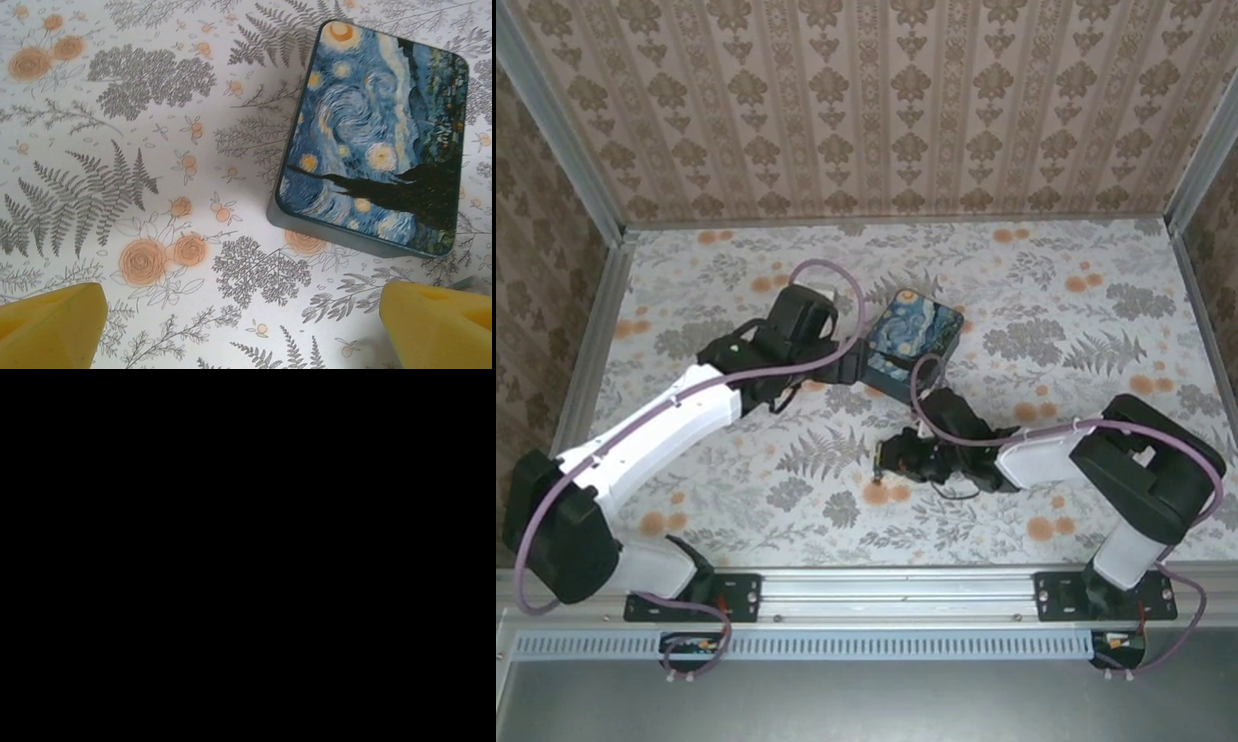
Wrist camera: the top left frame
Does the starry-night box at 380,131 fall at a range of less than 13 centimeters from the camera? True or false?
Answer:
False.
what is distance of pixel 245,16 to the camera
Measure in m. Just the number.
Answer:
0.338
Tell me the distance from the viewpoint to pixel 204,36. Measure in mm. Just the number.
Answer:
327
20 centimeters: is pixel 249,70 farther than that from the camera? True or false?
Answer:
True.
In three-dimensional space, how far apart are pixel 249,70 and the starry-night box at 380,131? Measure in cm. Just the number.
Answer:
16.0
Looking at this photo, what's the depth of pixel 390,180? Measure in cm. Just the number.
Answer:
21.2
